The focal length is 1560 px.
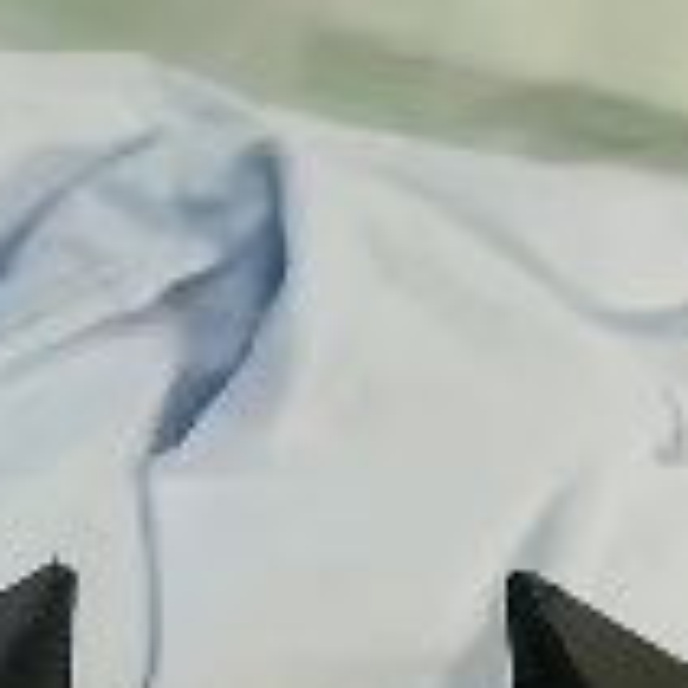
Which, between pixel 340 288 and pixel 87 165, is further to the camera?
pixel 340 288

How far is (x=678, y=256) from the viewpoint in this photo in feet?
1.417

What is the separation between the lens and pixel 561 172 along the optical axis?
0.385m

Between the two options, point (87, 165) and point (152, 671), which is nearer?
point (87, 165)

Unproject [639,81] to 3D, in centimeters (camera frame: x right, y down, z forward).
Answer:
(7.3, -6.5, 39.0)

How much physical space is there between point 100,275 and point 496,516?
0.521ft

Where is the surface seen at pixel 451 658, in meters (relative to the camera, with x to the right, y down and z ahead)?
(0.030, 0.088, 0.434)

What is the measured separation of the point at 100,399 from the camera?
0.319 meters

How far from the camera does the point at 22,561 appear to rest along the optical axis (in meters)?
0.322

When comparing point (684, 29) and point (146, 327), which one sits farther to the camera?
point (684, 29)

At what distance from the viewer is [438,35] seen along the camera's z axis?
1.109 ft

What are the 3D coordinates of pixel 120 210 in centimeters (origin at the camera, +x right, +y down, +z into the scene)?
(-4.3, -2.6, 30.3)

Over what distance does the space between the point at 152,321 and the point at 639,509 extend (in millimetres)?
203

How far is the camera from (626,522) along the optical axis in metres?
0.466

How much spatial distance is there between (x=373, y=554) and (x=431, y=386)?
0.047 meters

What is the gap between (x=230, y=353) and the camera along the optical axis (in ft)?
1.103

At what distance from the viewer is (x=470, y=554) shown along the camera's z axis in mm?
422

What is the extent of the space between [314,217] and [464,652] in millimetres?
157

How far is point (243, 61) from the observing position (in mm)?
306

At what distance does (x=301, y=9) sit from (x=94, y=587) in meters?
0.131

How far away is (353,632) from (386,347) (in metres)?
0.082
